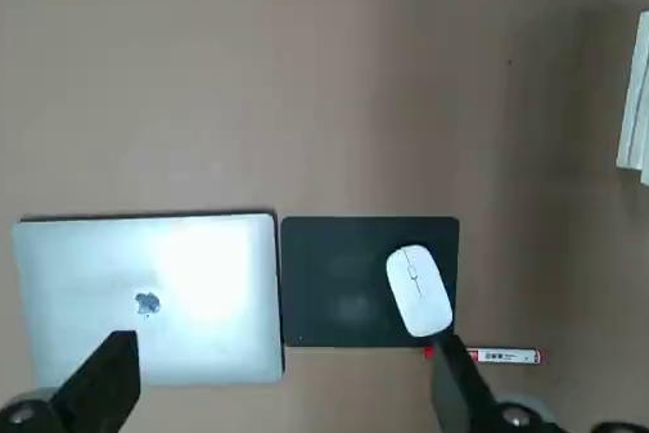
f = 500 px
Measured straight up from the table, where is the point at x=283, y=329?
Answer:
0.0 inches
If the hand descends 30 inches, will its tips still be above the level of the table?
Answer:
No
